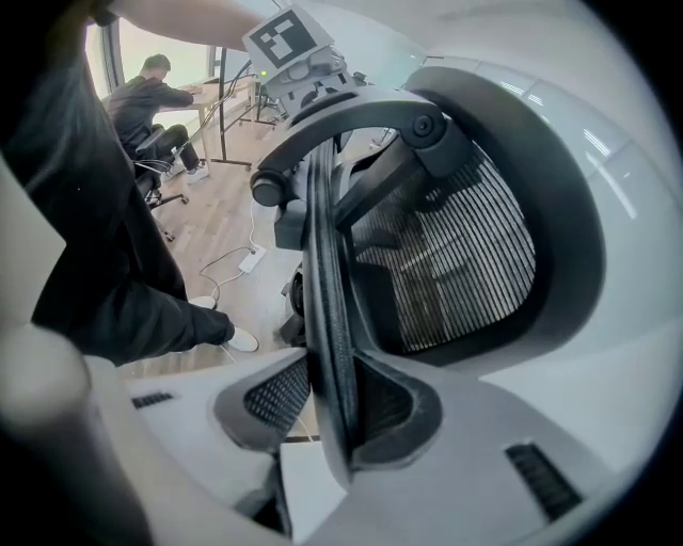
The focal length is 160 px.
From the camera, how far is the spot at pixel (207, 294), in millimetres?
About 857mm.
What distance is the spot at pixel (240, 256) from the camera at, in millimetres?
About 1028mm.
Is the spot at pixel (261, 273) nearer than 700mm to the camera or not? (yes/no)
No.
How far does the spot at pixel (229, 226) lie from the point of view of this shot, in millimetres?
About 1078mm.
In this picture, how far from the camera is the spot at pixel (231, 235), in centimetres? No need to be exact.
About 106cm.
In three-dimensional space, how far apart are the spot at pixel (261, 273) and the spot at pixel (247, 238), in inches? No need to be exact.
About 12in.
